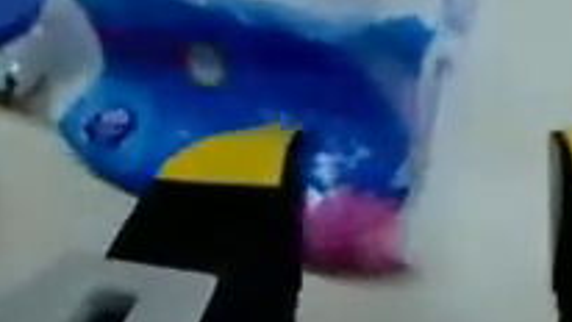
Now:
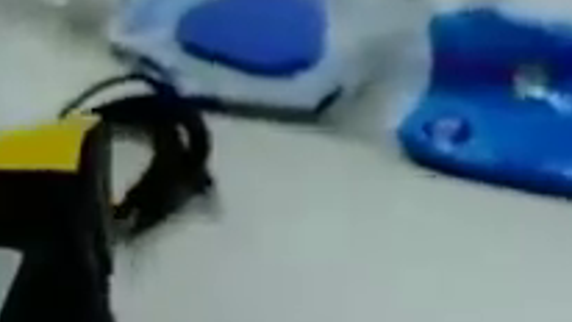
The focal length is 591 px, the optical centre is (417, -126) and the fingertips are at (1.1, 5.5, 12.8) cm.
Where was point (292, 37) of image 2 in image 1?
[13, 0]
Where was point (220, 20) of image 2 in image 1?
out of view
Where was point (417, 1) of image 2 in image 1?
out of view
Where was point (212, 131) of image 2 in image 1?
out of view
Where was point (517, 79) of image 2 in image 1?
[191, 62]
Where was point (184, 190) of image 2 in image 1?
out of view
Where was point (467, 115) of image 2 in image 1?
[136, 106]
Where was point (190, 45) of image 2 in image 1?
out of view
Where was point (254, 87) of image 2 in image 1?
out of view
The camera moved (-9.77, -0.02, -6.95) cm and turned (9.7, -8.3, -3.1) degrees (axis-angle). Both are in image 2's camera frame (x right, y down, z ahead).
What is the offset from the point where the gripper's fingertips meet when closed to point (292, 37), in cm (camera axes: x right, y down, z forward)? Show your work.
Same point in image 1: (13, 0)
Lens distortion: too large to triangulate
Estimated depth ≈ 32.0 cm
Right of the camera ≈ -7.0 cm
Down from the camera ≈ 9.3 cm
Offset = (right, down, depth) − fingertips = (-7.0, 9.3, 32.0) − (1.1, 5.5, 12.8) = (-8.1, 3.8, 19.2) cm
Between the fingers? no
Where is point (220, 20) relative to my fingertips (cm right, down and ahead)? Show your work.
Same point in image 1: out of view, so can't triangulate
Estimated depth ≈ 34.6 cm
Right of the camera ≈ -12.3 cm
Down from the camera ≈ 9.2 cm
Offset = (right, down, depth) − fingertips = (-12.3, 9.2, 34.6) − (1.1, 5.5, 12.8) = (-13.4, 3.7, 21.8) cm
Between the fingers? no
